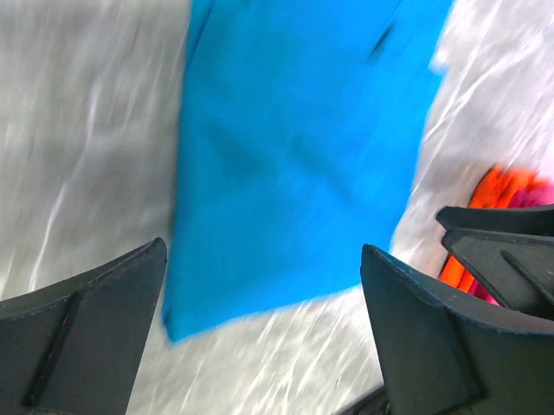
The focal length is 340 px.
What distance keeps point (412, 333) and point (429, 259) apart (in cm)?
39.7

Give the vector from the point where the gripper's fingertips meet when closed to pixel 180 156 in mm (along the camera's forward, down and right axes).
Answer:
(28, -46, -44)

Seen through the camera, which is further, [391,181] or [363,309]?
[363,309]

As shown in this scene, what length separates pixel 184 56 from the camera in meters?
0.16

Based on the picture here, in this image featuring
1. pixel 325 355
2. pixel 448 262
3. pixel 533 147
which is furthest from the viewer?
pixel 533 147

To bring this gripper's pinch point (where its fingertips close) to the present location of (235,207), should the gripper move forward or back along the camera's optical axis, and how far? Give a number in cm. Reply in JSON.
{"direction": "forward", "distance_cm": 5.2}

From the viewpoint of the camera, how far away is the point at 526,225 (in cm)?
26.1

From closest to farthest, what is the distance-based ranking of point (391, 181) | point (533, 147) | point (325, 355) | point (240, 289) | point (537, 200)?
point (240, 289) < point (391, 181) < point (325, 355) < point (537, 200) < point (533, 147)

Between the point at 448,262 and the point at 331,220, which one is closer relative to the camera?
the point at 331,220

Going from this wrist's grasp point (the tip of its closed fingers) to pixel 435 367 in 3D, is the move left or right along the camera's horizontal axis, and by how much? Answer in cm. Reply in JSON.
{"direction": "right", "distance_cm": 4.3}

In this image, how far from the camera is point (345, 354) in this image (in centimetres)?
40.7

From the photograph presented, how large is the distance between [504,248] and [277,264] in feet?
0.48

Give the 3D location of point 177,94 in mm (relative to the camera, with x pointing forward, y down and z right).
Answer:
(166, -56, -48)

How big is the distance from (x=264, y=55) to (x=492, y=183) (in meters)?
0.39

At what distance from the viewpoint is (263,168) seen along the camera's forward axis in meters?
0.21

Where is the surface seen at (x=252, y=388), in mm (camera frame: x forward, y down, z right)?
(311, 165, -22)

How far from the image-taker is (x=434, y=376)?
0.08 metres

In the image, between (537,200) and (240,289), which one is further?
(537,200)

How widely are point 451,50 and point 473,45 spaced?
37 millimetres

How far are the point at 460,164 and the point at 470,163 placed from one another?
2.9 cm

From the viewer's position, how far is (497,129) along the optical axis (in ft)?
1.37

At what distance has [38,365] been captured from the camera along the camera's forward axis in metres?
0.07

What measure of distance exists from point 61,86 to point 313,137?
0.469 ft

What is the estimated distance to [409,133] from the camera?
11.05 inches

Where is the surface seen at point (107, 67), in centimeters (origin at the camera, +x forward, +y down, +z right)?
(14.3, -6.1, -7.2)

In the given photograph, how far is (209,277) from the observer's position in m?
0.20

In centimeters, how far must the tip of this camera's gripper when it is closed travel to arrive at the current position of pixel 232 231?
5.8
